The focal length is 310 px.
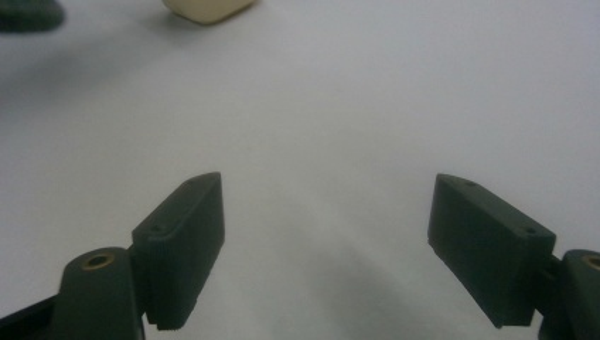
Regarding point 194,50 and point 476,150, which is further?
point 194,50

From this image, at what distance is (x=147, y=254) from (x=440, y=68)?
0.225m

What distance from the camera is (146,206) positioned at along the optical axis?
0.549 ft

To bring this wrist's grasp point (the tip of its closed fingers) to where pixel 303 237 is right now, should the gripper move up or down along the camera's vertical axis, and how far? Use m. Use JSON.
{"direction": "down", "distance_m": 0.026}

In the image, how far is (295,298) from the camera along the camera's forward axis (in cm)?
13.1

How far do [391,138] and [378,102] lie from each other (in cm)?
3.3

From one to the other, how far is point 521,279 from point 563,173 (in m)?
0.128

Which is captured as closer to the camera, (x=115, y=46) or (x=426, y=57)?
(x=426, y=57)

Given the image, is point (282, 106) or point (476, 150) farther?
point (282, 106)

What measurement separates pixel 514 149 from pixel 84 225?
238 mm

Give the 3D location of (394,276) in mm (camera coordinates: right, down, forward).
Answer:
(41, 46, 133)

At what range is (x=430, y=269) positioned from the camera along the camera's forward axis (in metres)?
0.133

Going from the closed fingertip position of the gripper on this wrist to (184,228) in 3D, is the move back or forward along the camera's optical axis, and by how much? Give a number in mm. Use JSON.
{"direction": "back", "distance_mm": 43}

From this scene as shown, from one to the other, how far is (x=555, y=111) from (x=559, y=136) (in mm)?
22

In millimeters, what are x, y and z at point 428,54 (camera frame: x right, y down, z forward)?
(97, -87, 232)

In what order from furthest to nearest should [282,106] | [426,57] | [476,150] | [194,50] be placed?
1. [194,50]
2. [426,57]
3. [282,106]
4. [476,150]

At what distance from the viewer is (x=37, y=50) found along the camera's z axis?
292mm

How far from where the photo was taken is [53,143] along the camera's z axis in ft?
0.677

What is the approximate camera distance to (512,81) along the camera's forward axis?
0.204 m

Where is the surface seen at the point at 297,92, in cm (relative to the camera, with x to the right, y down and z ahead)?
(-0.1, -5.4, 21.7)

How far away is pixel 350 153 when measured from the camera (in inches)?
6.99

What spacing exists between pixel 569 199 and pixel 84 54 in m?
0.372

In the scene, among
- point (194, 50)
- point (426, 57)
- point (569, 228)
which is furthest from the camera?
point (194, 50)

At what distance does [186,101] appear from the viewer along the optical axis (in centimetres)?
22.2

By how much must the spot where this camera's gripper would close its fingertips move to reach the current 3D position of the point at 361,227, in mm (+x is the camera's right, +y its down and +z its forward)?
(21, 21, 36)

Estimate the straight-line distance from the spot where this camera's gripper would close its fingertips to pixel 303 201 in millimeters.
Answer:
50

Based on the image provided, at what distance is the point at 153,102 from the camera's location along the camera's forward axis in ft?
0.737
